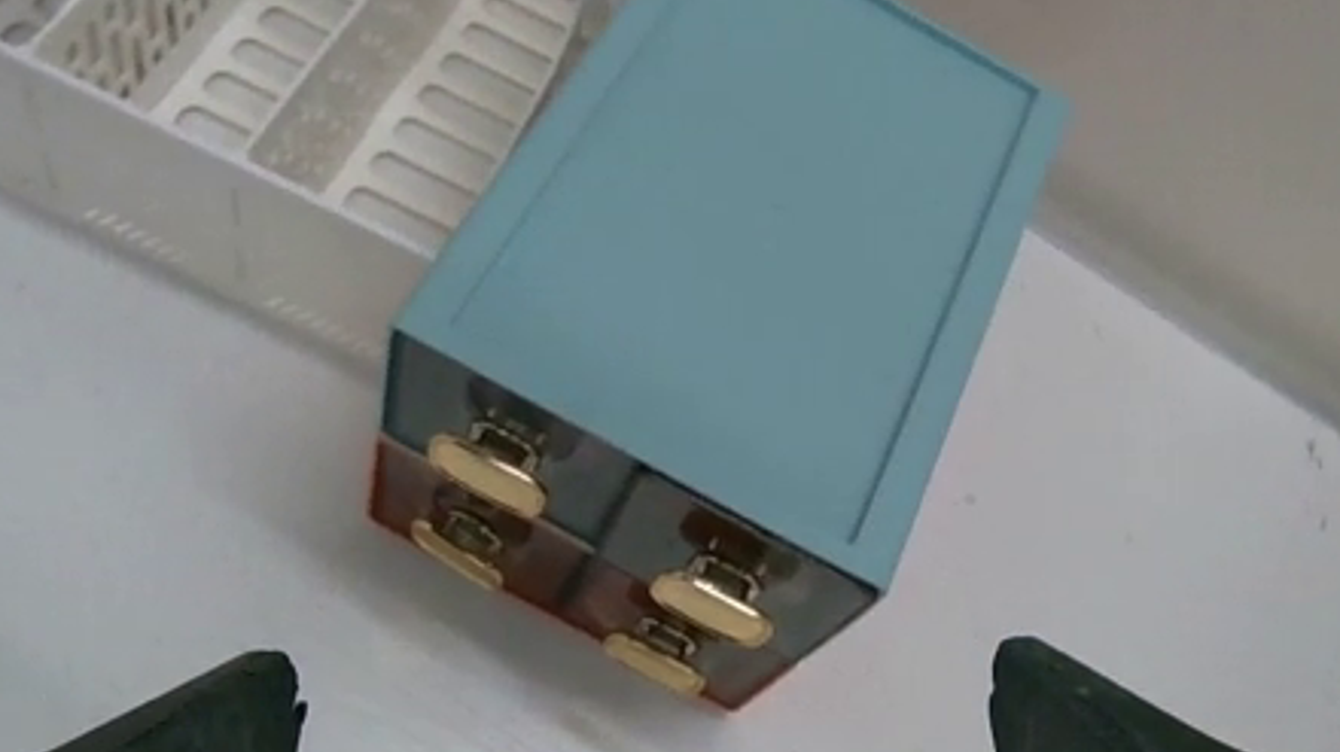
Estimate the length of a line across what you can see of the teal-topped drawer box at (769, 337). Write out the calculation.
Real size: about 15.9 cm
Opposite edges: (496, 179), (941, 437)
Apparent size = sqrt((941 - 496)^2 + (437 - 179)^2) = 514 px
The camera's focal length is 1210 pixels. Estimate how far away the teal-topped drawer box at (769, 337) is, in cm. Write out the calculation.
Depth = focal length * real size / apparent size = 1210 * 15.9 / 514 = 37.4 cm
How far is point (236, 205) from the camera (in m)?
0.433
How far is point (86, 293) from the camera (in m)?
0.475
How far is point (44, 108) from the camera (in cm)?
42.5
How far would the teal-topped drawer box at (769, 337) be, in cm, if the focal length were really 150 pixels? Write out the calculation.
Depth = focal length * real size / apparent size = 150 * 15.9 / 514 = 4.6 cm
